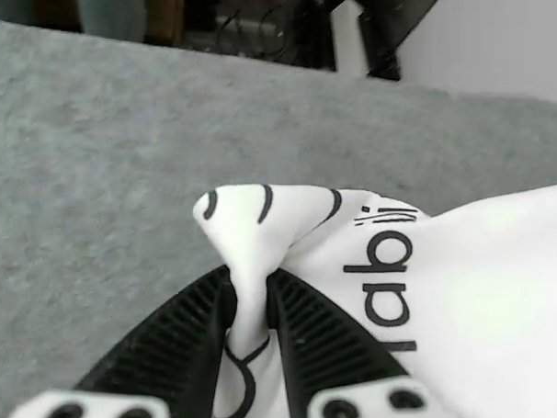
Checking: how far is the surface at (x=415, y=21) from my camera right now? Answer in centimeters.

Roughly 120.4 centimeters.

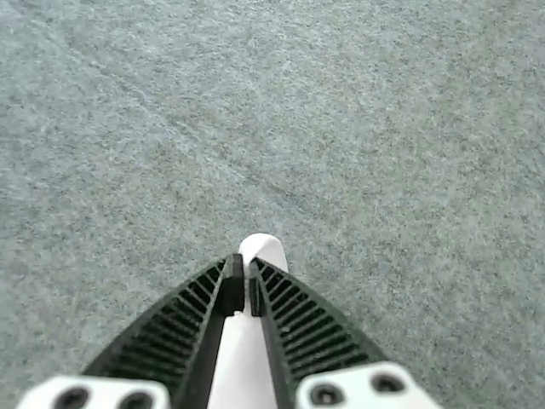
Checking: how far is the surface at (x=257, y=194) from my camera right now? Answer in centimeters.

Roughly 21.9 centimeters.

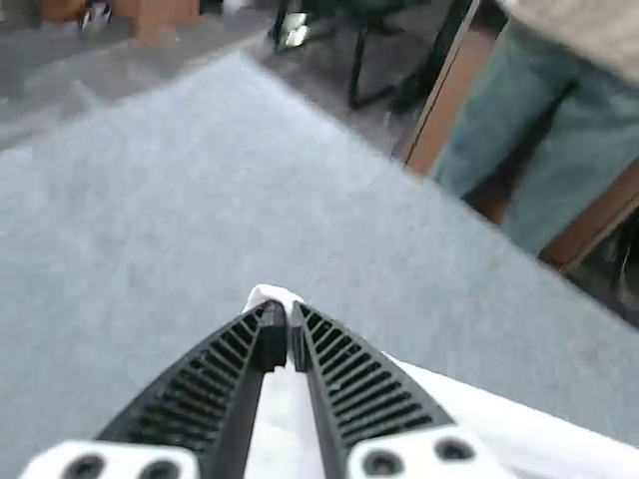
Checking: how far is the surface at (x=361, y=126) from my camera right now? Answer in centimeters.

Roughly 187.2 centimeters.

